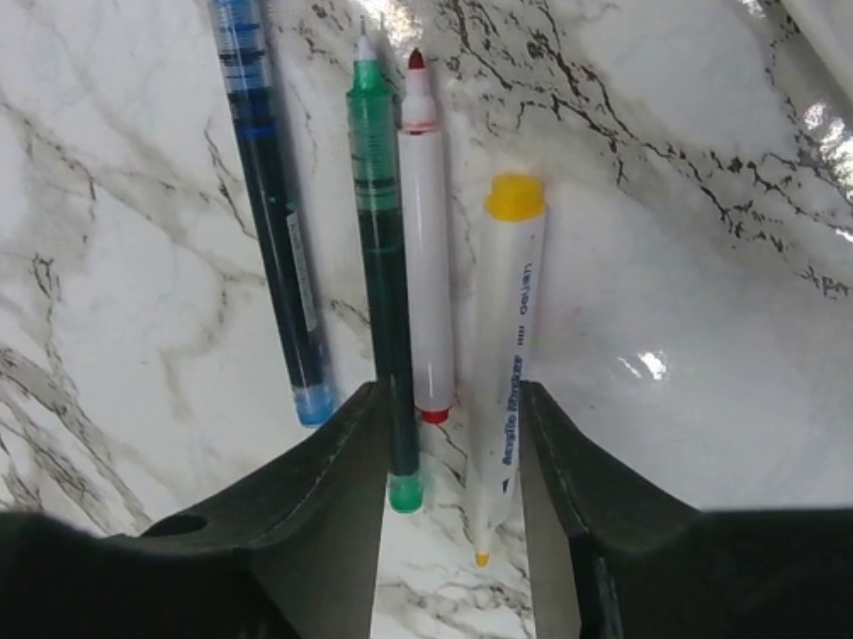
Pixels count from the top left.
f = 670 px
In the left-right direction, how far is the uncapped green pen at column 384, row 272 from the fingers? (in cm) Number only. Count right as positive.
-1.5
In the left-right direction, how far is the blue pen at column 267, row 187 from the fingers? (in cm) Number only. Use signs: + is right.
-4.0
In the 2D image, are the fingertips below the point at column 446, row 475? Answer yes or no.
No
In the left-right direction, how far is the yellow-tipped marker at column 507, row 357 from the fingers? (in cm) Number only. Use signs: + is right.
+1.2
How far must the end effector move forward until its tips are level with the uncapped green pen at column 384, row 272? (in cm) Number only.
2.1
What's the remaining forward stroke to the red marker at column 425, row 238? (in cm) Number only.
2.5
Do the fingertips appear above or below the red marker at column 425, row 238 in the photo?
Below
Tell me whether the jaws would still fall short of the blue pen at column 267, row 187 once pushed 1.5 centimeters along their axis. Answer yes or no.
Yes
